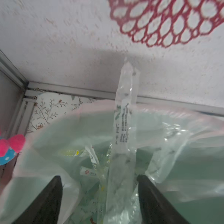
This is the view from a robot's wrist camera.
<question>Ranking the surface at [43, 62] and the surface at [28, 83] by distance from the camera, which comes out farther?</question>
<answer>surface at [28, 83]</answer>
<question>What's the depth of the surface at [71, 138] in this frame, in meters? A rough figure will do.</question>
<answer>0.12</answer>
<question>Depth reading at the surface at [121, 62], in meters? A rough figure will do.</question>
<answer>0.31</answer>
<question>How far does the camera sit from the surface at [163, 85], in meters? A rough figure will do.</question>
<answer>0.37</answer>
<question>How far from the camera would you say the surface at [50, 148] is, in meters? A rough figure will do.</question>
<answer>0.11</answer>
<question>Work out how far the surface at [50, 148] is from the surface at [43, 62]. [meters] A rough figure will do.</question>
<answer>0.30</answer>
<question>How far back from the lens is the surface at [172, 130], in meters? A rough figure will do.</question>
<answer>0.11</answer>
<question>how far apart the surface at [28, 83] and the surface at [121, 62]
[meters] A rough figure will do.</question>
<answer>0.33</answer>
